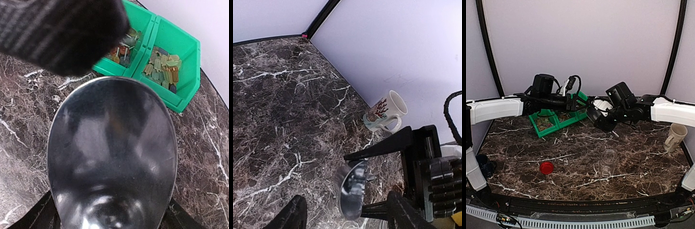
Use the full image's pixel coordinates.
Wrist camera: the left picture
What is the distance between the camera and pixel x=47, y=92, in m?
I'd estimate 0.276 m.
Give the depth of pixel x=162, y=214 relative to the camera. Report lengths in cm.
Approximately 7.2 cm.
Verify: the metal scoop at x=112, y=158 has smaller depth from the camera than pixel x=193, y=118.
Yes.
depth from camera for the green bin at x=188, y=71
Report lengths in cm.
Estimated at 32.5 cm.
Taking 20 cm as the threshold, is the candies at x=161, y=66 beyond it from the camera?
Yes.
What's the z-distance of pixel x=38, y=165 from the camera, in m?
The depth is 0.235 m.
